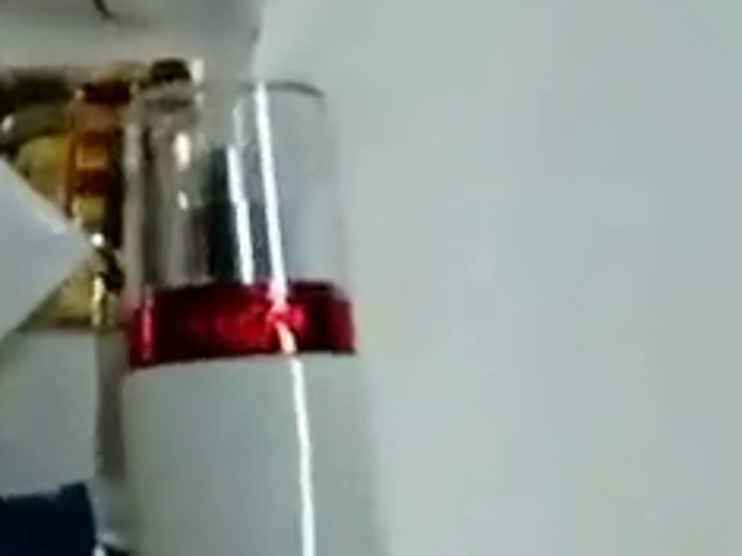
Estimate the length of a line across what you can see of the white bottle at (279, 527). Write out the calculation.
Real size ≈ 3.6 cm
Endpoints: (137, 541), (375, 518)
Size in pixels = √((375 - 137)² + (541 - 518)²) = 239 px
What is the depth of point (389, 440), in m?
0.133
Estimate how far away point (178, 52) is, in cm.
15.1
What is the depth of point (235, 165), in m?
0.108
